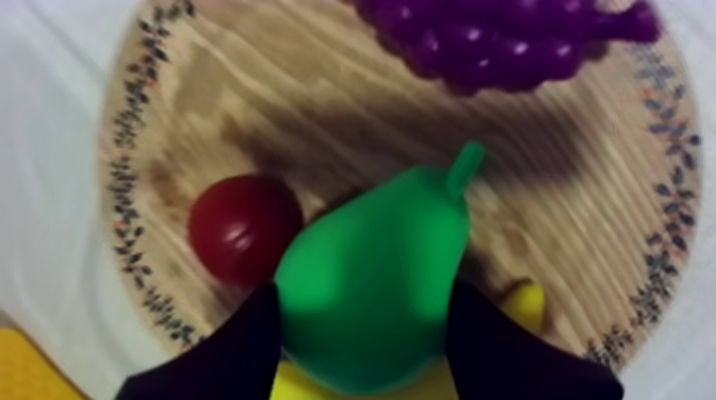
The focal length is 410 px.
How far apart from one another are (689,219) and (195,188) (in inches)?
10.24

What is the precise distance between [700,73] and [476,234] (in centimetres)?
15.3

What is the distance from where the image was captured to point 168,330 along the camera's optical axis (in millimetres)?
227

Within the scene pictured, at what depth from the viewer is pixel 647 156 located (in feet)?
0.520

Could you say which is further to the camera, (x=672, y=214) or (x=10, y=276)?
(x=10, y=276)

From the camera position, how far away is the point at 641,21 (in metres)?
0.111

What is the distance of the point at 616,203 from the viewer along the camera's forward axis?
168 mm

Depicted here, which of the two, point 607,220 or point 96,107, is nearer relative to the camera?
point 607,220

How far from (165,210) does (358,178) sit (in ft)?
0.368

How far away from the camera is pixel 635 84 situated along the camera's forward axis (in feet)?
0.504

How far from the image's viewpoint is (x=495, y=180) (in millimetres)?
183

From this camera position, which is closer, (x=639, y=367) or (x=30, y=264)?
(x=639, y=367)

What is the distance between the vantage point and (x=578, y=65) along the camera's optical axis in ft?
0.434

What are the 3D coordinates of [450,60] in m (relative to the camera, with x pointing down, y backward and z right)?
(-0.054, -0.147, 0.035)

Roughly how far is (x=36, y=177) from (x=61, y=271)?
0.078 metres

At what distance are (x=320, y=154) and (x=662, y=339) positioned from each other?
217 mm

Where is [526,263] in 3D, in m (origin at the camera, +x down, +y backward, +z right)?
(0.029, -0.186, 0.081)

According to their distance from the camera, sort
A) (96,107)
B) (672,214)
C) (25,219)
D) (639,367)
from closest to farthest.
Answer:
(672,214)
(639,367)
(96,107)
(25,219)

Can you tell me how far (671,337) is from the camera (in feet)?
0.574

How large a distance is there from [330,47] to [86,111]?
0.575 ft

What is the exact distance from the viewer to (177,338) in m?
0.227

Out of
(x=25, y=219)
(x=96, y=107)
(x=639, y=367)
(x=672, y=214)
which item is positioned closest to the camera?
(x=672, y=214)

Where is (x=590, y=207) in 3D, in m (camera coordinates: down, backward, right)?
(0.002, -0.173, 0.111)
